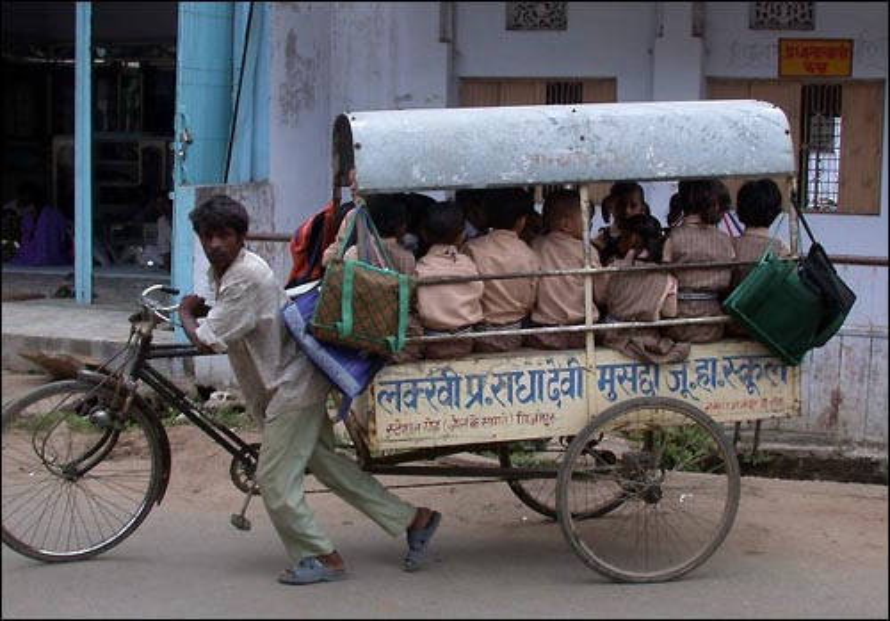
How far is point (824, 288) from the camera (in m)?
4.652
